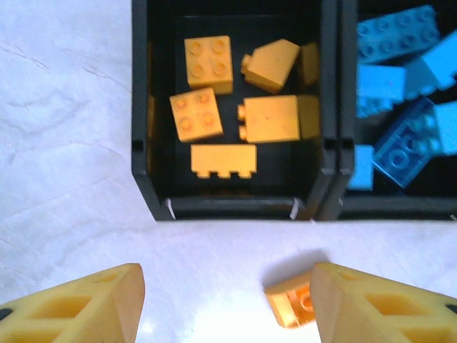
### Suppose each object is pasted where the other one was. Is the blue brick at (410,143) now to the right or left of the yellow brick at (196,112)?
Left.

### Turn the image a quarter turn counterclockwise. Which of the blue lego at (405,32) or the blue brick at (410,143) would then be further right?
The blue brick.

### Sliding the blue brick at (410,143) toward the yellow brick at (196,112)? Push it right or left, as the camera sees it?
Left.

